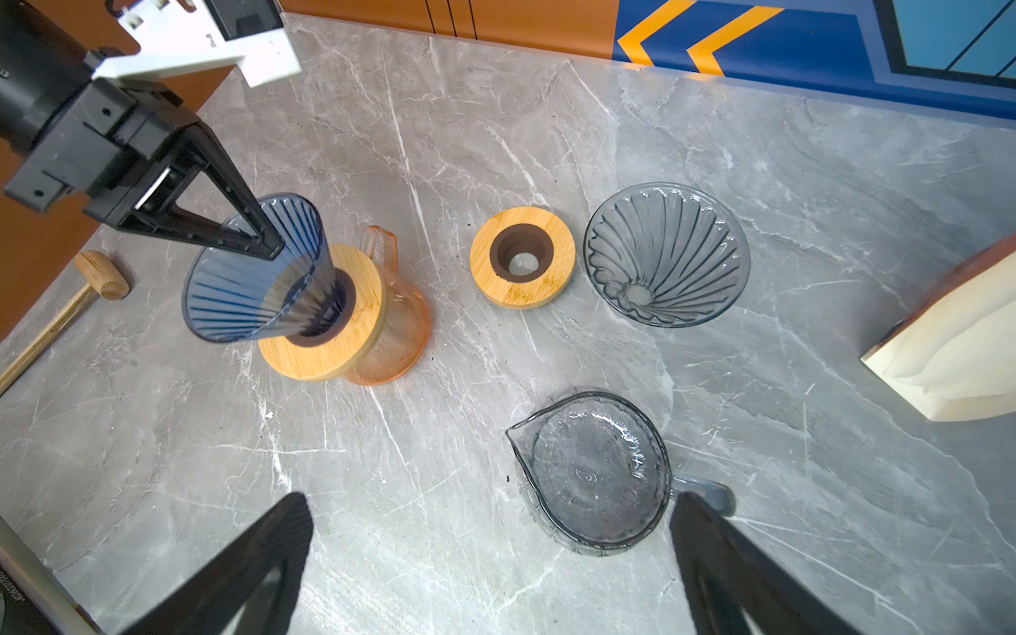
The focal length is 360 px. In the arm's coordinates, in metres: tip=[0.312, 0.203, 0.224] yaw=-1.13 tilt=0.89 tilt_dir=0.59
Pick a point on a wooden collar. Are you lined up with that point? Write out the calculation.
Wooden collar: pixel (335, 360)
Spot straight below the gripper: (528, 490)
Error right in the picture ≈ -0.129 m
Error up in the picture ≈ 0.074 m
Picture right, in the arm's axes = (cos(yaw), sin(yaw)) = (cos(-1.13), sin(-1.13)) = (0.427, -0.904)
Picture up, in the arm's axes = (-sin(yaw), cos(yaw)) = (0.904, 0.427)
Move = error right * picture right + error up * picture up = -0.129 * (0.427, -0.904) + 0.074 * (0.904, 0.427) = (0.012, 0.148) m
Goal = tip + move = (0.312, 0.203) + (0.012, 0.148) = (0.324, 0.351) m
Length of the move = sqrt(0.012^2 + 0.148^2) = 0.148 m
Lined up (within 0.02 m)? 0.148 >= 0.02, so no
